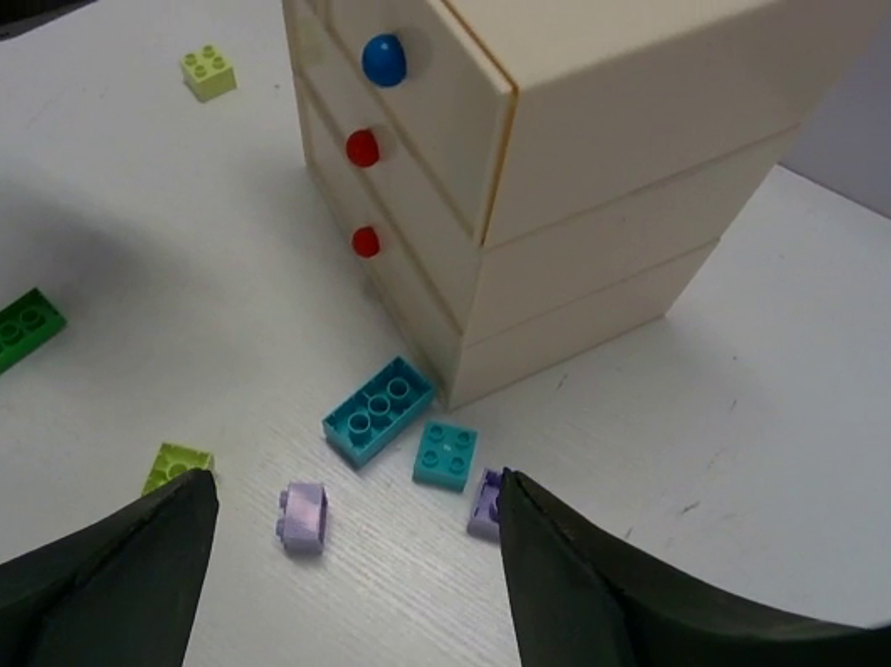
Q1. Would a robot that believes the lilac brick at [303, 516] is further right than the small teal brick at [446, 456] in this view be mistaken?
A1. yes

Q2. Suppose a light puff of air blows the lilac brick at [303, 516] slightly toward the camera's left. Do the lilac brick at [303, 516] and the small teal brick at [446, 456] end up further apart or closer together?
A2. further apart

